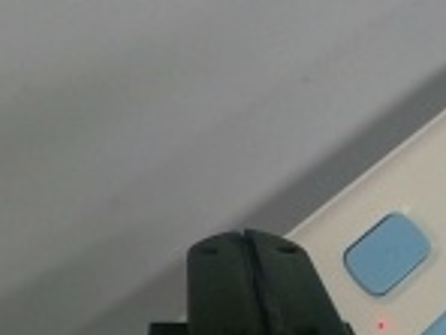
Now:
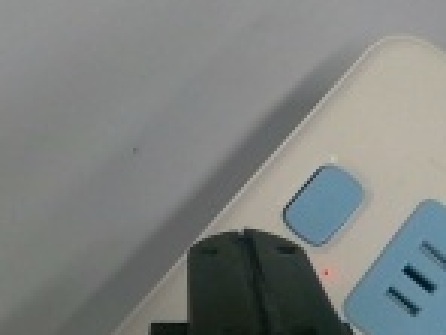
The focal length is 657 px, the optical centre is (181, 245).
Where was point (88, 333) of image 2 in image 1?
hidden
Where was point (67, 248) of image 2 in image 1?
[232, 154]
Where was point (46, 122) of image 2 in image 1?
[225, 34]
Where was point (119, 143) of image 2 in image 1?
[291, 68]
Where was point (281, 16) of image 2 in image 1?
out of view
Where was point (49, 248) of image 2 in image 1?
[214, 150]
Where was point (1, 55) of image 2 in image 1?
out of view
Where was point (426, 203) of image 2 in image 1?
out of view
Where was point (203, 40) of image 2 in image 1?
out of view
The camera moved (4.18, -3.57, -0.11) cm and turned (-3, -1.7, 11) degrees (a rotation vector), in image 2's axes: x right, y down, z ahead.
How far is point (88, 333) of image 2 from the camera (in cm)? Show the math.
Same point in image 1: hidden, so can't triangulate
Estimated depth ≈ 16.2 cm
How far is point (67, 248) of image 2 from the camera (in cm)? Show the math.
Same point in image 1: (232, 154)
Lens distortion: small
Without the rotation = (232, 154) rotated by (3, 1.7, -11) degrees = (230, 109)
Disparity in x = 230 - 67 = 163 px
Pixels from centre = 230 - 181 = 49 px
Depth = (focal length * move right - pixels from centre * move ahead) / disparity = (657 * 4.18 - 49 * (-0.11)) / 163 = (2746.26 - (-5.39)) / 163 = 2751.65 / 163 = 16.9 cm
